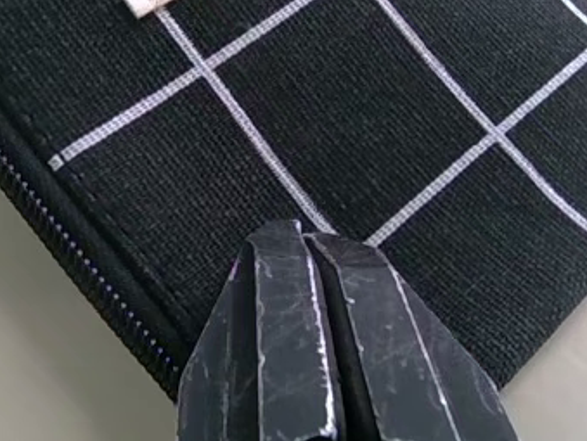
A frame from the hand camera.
depth of the spot at pixel (430,239)
In mm, please. 112 mm.
Range to the spot at pixel (449,85) (mm)? 120 mm.
Tell me if the spot at pixel (303,146) is nearer to the camera than 60 mm. No.
Depth of the spot at pixel (94,44) from the viewer (mm)? 101 mm.
Would the spot at pixel (134,135) be more than 74 mm from the camera in this shot? Yes.
